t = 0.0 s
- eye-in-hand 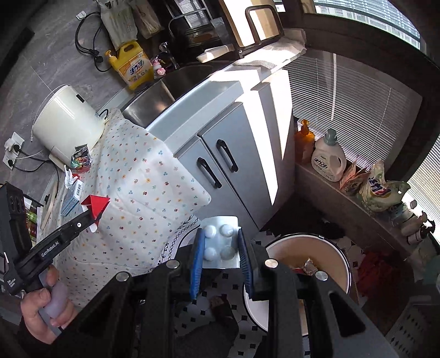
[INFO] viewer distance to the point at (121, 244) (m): 0.30
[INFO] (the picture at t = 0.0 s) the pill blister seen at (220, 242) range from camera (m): 0.12
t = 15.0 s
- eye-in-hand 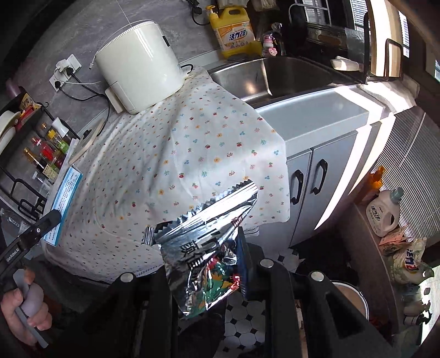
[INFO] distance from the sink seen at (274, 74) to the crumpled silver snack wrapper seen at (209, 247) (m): 0.61
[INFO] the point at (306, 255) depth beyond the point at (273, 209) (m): 0.58
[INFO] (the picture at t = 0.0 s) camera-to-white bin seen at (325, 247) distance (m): 0.32
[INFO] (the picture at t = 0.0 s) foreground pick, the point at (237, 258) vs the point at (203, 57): point at (237, 258)
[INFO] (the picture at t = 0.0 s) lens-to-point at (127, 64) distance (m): 0.47
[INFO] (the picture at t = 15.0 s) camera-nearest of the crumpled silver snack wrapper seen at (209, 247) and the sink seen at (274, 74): crumpled silver snack wrapper
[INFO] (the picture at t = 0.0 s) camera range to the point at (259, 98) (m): 0.37
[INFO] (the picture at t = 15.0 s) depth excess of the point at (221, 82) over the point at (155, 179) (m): 0.26
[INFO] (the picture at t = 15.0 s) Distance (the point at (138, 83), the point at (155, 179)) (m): 0.32
